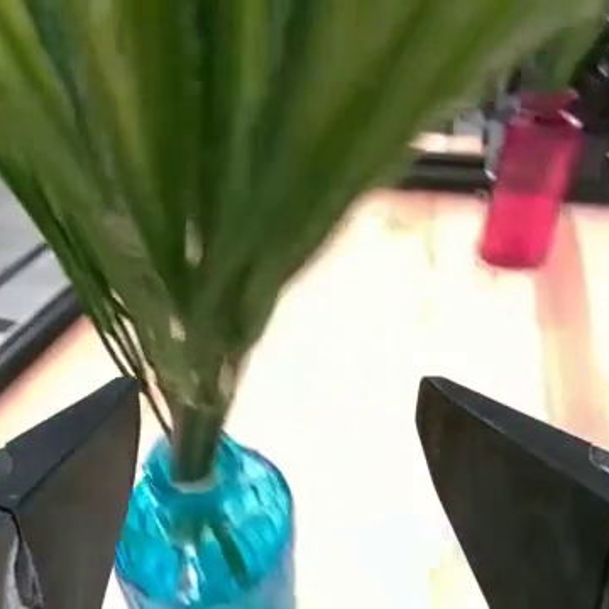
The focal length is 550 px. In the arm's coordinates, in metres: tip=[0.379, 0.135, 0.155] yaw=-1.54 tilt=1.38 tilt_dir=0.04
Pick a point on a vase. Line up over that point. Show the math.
Vase: at (208, 515)
Spot straight below the gripper: (279, 405)
Gap right in the image ≈ -0.019 m
Gap up in the image ≈ 0.015 m, after correcting for the viewing angle (in raw pixels, the point is below the landing spot)
Image right, in the arm's axes = (cos(yaw), sin(yaw)) = (cos(-1.54), sin(-1.54)) = (0.031, -1.000)
Image up, in the arm's axes = (-sin(yaw), cos(yaw)) = (1.000, 0.031)
Move = gap right * image right + gap up * image up = -0.019 * (0.031, -1.000) + 0.015 * (1.000, 0.031) = (0.014, 0.019) m
Goal = tip + move = (0.379, 0.135) + (0.014, 0.019) = (0.393, 0.154) m
Length of the move = sqrt(0.014^2 + 0.019^2) = 0.024 m
Lined up already (within 0.02 m)? 0.024 >= 0.02, so no
